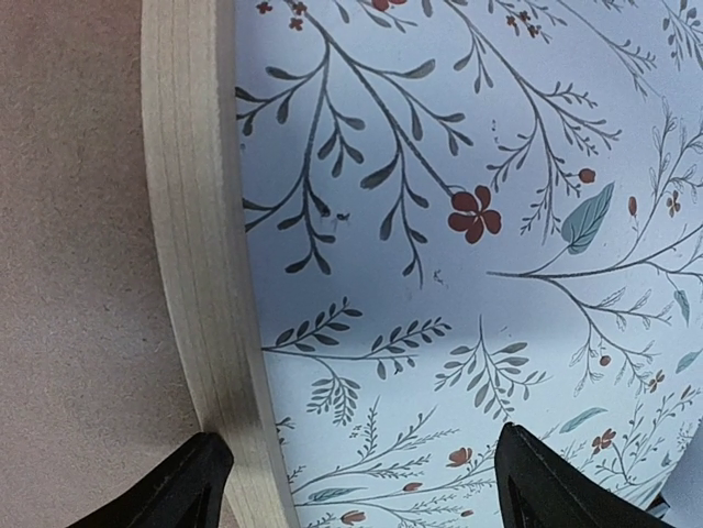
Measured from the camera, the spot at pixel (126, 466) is 10cm away.
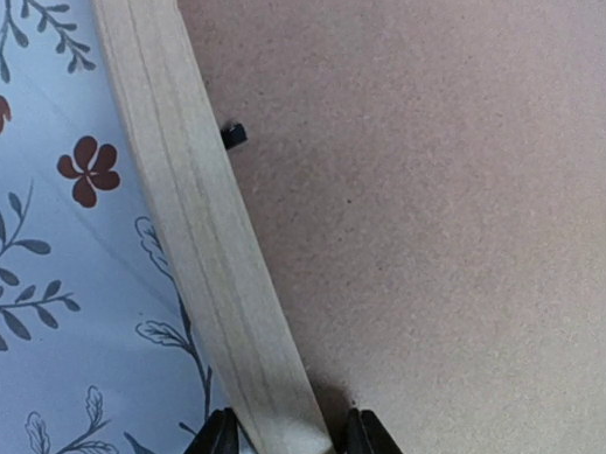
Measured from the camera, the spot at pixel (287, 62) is 10cm away.
